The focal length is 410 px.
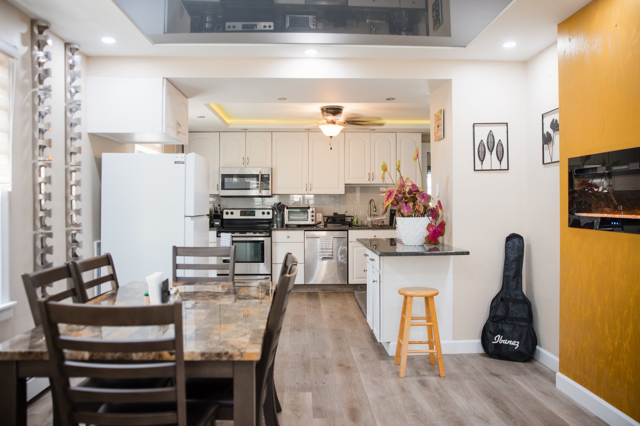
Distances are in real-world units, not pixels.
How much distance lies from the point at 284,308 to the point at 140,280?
6.64ft

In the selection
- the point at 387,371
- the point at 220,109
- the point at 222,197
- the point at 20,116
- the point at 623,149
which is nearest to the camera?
the point at 623,149

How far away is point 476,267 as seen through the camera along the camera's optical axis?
331 centimetres

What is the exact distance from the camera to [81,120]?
303 centimetres

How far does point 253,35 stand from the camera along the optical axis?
2.77 metres

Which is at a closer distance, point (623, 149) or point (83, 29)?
point (623, 149)

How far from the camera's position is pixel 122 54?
3.19 m

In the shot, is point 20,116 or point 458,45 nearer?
point 20,116

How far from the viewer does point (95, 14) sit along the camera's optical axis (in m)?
2.50

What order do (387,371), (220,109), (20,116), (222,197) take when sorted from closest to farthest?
(20,116) < (387,371) < (220,109) < (222,197)

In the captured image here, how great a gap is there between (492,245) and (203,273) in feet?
7.90

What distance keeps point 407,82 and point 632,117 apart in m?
1.72

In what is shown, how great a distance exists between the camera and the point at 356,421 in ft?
7.29

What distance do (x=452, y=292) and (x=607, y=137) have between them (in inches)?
62.4

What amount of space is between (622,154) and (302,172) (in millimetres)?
4281

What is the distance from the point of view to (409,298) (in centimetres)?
287

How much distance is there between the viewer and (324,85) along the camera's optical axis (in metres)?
3.50

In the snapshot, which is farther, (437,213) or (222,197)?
(222,197)

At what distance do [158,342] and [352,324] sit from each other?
124 inches

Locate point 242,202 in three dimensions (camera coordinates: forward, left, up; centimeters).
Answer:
(629, 119, 16)

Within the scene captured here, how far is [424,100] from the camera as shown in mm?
4078

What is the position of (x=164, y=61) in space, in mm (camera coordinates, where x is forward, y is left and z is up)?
(3234, 1224, 1192)

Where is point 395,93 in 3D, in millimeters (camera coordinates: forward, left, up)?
(3771, -690, 1100)
